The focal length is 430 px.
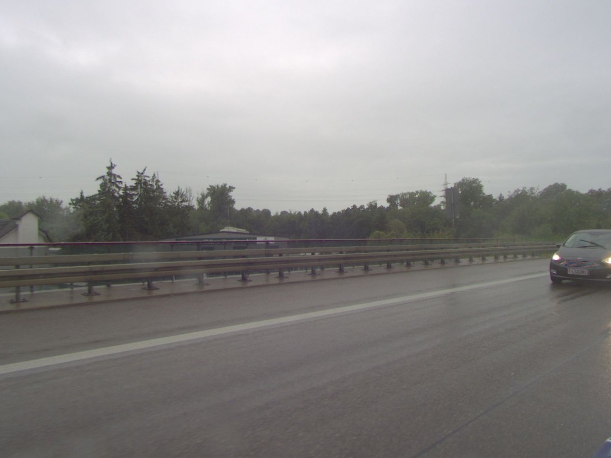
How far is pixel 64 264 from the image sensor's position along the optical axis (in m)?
9.12

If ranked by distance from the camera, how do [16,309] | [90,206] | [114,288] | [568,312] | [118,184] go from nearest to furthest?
[16,309], [568,312], [114,288], [90,206], [118,184]

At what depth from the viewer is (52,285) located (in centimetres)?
890

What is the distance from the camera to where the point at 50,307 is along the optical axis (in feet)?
23.8

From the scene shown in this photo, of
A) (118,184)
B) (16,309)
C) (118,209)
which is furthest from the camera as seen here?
(118,184)

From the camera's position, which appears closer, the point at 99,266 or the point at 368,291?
the point at 99,266

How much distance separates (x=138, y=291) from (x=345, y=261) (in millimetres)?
6921

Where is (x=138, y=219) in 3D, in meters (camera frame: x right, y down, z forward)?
(-24.70, -1.33, 61.91)

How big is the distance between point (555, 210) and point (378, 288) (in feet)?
147

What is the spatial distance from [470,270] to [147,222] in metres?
55.6

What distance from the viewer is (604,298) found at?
9.97m

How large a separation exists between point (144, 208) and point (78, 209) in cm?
1718

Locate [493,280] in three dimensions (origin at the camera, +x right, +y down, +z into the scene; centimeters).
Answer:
(535, 142, 1267)

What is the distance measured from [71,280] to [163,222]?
2765 inches

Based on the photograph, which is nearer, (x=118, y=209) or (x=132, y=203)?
(x=118, y=209)

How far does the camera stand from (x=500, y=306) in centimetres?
862

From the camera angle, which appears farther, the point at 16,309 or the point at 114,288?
the point at 114,288

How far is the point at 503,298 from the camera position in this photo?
9.62 meters

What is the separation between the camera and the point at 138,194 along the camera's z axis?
63.6 m

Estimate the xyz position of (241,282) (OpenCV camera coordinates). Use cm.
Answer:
(-163, 129, 1077)

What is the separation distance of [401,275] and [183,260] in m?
6.80

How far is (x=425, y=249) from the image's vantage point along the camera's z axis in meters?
17.3

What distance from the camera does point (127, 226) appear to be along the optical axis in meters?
59.3
